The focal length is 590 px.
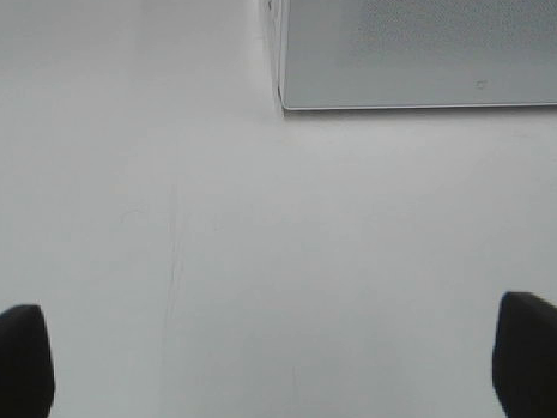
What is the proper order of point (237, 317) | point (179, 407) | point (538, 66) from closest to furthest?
point (179, 407), point (237, 317), point (538, 66)

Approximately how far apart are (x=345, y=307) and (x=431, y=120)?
21.4cm

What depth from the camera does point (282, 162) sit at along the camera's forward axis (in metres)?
0.499

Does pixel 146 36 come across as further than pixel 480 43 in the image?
Yes

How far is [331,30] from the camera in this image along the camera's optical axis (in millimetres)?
460

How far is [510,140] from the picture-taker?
0.520 m

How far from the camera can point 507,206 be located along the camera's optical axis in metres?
0.473

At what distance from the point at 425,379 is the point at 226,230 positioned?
0.177 m

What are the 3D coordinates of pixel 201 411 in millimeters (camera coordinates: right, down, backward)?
(-47, 123, -364)

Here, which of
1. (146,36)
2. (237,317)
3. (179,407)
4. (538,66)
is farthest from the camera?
(146,36)

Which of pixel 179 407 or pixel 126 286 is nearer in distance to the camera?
pixel 179 407

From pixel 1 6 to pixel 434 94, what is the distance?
462 millimetres

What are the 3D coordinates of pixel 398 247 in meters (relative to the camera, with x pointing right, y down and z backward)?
(0.090, 0.029, -0.446)

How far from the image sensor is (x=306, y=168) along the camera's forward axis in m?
0.495

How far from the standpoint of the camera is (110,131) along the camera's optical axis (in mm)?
518

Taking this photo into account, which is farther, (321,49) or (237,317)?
(321,49)

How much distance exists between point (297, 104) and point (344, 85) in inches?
1.71

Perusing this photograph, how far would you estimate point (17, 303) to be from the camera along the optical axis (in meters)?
0.408

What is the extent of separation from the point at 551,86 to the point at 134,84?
1.240 feet

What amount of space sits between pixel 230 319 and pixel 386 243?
132mm

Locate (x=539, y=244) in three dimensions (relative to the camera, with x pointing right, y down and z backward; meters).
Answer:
(0.197, 0.027, -0.450)

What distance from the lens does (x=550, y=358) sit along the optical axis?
101mm

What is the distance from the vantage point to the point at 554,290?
0.425 meters
